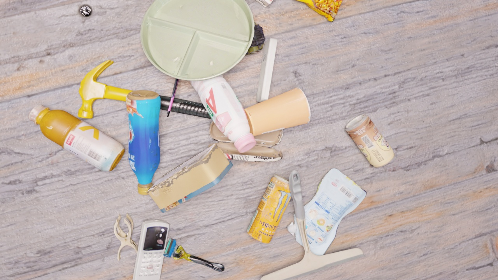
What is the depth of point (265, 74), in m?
0.761
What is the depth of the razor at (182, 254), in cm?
79.9
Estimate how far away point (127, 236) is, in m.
0.754
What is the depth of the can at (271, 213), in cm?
79.2
